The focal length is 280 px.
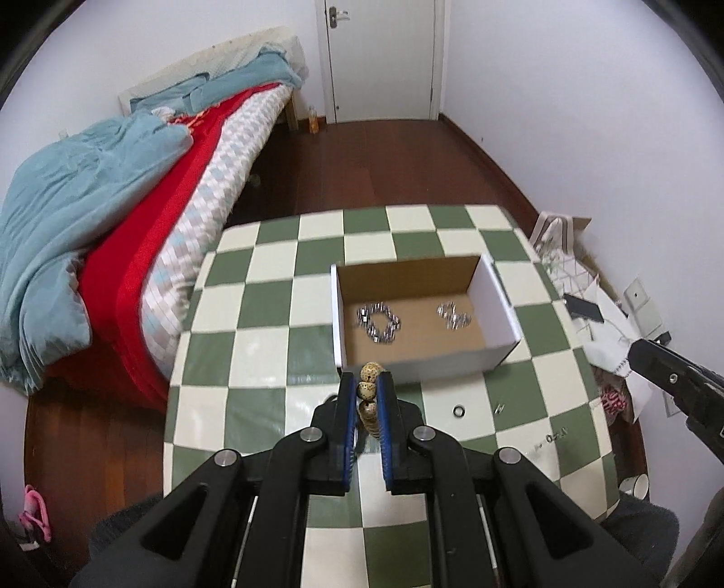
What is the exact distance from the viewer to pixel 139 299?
1.100 feet

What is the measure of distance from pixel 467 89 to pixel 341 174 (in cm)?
108.9

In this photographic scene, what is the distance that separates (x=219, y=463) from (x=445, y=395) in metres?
0.264

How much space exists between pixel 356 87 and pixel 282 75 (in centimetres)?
64.3

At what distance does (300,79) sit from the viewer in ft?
4.463

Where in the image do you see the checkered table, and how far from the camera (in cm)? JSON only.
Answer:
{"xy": [271, 307], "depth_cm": 35.7}

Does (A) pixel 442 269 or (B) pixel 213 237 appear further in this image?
(B) pixel 213 237

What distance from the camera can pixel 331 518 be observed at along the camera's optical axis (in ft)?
0.699

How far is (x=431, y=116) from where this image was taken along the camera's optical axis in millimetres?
1890

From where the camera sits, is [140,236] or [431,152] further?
[431,152]

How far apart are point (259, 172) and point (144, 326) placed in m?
1.424

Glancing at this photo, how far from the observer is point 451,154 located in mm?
1512

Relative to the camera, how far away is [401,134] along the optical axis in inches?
67.19

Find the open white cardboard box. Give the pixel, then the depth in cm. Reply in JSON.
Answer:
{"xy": [429, 362], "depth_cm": 24.6}

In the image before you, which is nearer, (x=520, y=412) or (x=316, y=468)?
(x=316, y=468)

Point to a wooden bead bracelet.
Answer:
[369, 394]

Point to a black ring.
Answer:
[459, 411]

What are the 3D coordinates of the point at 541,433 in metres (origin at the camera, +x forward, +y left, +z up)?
(0.247, -0.204, -0.145)

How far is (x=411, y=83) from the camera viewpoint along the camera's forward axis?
5.340 ft

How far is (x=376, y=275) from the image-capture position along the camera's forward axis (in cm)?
31.8

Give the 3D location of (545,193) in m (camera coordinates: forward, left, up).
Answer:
(0.959, -0.800, 0.499)
